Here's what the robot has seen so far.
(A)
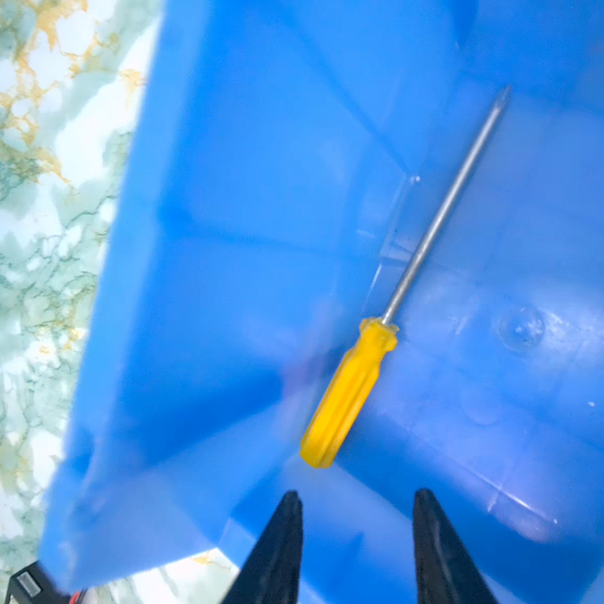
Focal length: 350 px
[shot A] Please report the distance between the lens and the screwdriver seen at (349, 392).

15.3 cm

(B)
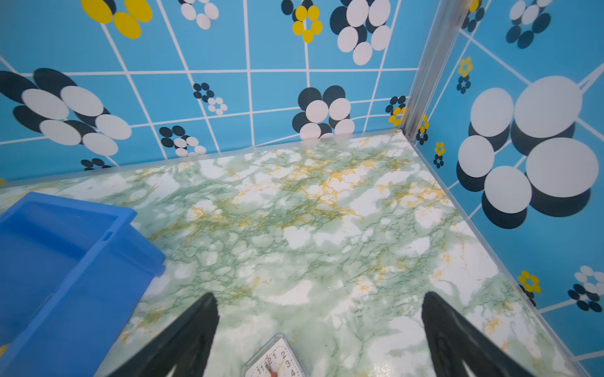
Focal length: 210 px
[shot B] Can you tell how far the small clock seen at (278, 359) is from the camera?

24.5 cm

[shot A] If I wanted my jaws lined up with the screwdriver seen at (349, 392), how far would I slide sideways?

right: 0.3 cm

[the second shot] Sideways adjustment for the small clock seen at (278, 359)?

left: 4.1 cm

